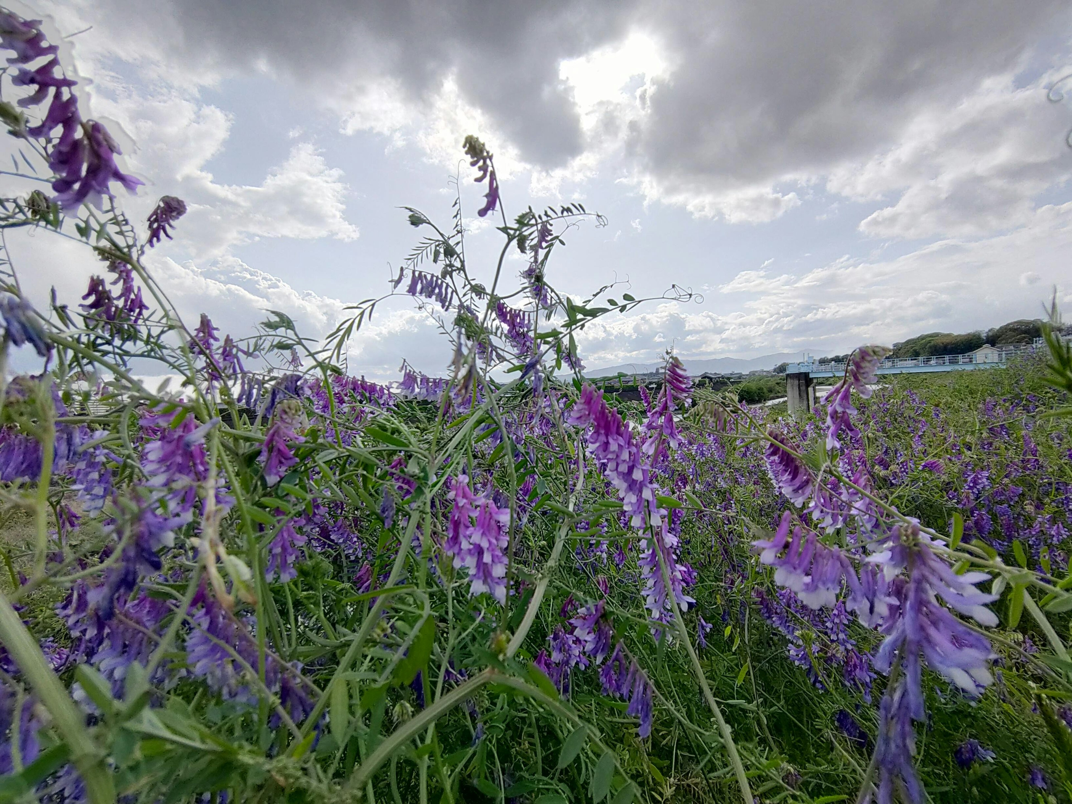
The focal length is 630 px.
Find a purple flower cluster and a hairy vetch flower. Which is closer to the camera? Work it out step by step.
Purple flower cluster: at (635, 499), depth ≈ 34.7 cm
Hairy vetch flower: at (478, 539), depth ≈ 28.8 cm
Comparison: 28.8 < 34.7
Closer to the camera: hairy vetch flower
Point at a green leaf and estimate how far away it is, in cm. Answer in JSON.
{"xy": [416, 654], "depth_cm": 22.0}
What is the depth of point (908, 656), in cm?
22.9
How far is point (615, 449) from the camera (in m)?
0.353
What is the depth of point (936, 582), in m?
0.233
